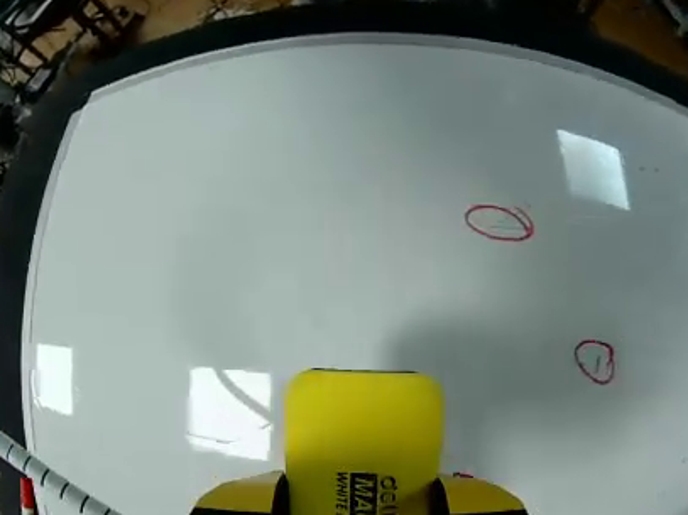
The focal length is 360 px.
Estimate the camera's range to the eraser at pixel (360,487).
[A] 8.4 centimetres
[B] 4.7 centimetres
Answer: [A]
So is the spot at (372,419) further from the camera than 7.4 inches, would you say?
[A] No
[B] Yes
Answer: [A]
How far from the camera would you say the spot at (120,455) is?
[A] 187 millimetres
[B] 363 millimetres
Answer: [A]
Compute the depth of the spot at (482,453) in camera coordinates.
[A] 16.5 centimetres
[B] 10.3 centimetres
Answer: [A]
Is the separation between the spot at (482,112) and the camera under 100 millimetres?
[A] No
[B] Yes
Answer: [A]
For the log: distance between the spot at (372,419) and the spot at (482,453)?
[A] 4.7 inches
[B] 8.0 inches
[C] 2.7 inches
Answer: [A]
